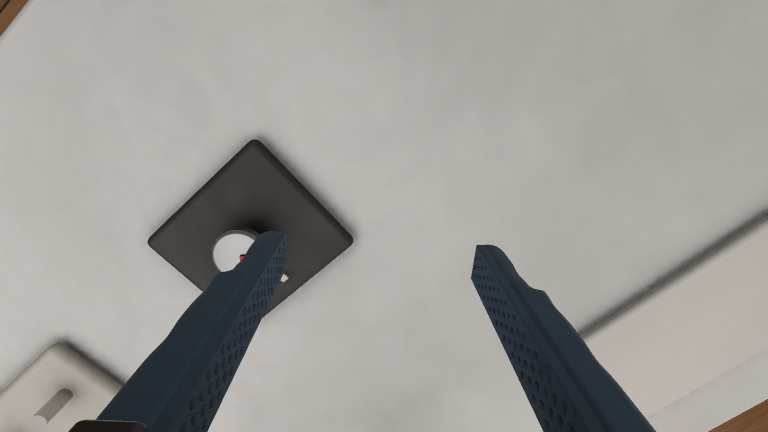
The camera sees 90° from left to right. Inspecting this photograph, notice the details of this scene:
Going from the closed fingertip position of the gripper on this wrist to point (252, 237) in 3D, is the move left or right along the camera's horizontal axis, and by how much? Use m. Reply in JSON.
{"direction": "left", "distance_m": 0.118}

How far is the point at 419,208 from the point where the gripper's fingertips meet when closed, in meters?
0.23

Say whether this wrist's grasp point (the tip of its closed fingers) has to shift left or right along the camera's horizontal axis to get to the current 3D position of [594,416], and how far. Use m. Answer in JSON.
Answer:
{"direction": "right", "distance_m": 0.046}

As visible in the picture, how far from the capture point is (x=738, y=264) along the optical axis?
40.0 centimetres

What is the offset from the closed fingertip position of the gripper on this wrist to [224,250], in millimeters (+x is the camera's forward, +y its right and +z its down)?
(184, -144, 14)

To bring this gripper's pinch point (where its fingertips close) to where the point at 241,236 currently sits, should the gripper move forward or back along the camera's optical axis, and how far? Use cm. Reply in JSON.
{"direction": "forward", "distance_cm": 18.0}

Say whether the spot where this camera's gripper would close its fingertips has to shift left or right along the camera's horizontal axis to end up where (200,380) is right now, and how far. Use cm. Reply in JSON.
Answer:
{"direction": "left", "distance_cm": 3.9}

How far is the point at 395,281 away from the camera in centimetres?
41.7

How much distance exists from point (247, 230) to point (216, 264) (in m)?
0.04

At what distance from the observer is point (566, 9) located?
0.33m

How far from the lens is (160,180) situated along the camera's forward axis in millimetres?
376

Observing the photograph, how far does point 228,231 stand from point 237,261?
0.097 feet

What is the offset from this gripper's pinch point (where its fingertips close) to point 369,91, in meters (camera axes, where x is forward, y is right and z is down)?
(0.185, -0.012, -0.131)

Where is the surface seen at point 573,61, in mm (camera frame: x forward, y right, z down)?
(347, 171, -139)

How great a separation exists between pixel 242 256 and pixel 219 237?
27 millimetres

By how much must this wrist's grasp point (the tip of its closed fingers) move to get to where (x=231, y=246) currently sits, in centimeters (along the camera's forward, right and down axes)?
(18.3, -13.7, 1.0)

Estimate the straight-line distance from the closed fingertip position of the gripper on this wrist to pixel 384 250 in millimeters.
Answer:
238

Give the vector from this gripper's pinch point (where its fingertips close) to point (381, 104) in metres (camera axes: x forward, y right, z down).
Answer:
(0.189, -0.001, -0.120)

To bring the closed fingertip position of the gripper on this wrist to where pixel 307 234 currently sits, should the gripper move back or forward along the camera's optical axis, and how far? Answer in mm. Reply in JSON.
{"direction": "forward", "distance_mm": 214}

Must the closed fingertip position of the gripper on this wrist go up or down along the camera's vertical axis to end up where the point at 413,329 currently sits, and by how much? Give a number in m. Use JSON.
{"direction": "down", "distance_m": 0.112}
